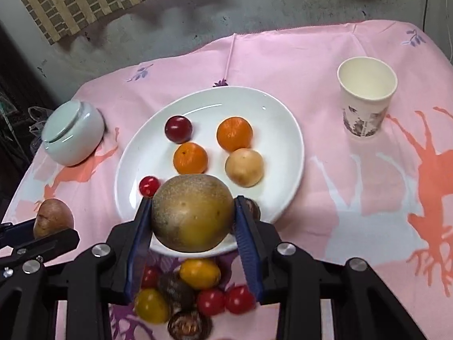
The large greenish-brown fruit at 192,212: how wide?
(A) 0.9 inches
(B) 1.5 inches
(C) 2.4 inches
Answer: B
